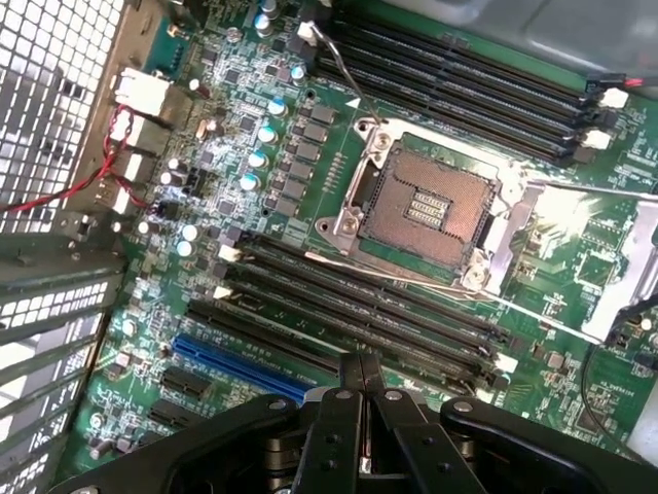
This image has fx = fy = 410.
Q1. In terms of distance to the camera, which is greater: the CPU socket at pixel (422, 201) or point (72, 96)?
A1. The CPU socket at pixel (422, 201)

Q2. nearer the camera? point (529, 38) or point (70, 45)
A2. Point (70, 45)

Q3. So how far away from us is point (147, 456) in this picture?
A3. About 3.2 in

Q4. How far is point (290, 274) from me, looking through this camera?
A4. About 8.4 in

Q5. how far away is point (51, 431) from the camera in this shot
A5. About 8.6 in

